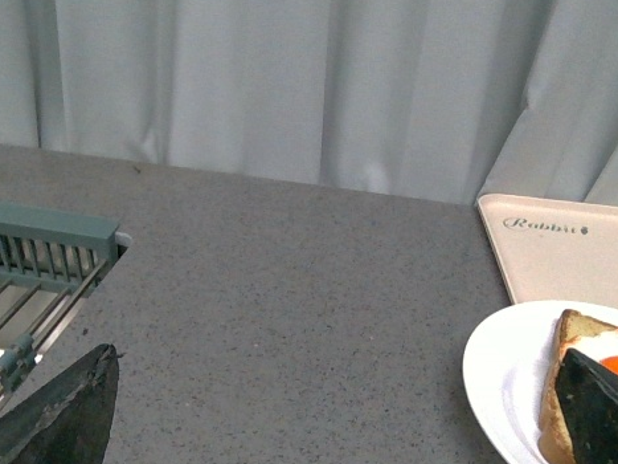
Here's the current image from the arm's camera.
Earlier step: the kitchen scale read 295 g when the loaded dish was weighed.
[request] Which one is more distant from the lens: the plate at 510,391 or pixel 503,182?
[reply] Pixel 503,182
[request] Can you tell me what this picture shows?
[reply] A robot gripper's view of a speckled dark grey surface with a grey-green rack on the left, a white plate holding toast and other food on the right, a beige board behind the plate, and a pale curtain at the back.
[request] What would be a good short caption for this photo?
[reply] Toast and rack on a grey countertop
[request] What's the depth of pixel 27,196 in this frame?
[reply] 61.8 centimetres
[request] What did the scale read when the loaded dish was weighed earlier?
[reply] The scale read 295 g.
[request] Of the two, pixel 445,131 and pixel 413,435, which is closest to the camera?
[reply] Pixel 413,435
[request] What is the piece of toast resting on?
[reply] A white plate
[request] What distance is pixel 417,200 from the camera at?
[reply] 68.2 centimetres
